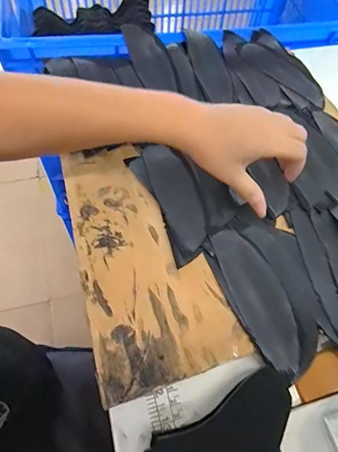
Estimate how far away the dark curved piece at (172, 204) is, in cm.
35.6
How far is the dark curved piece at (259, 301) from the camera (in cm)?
30.8
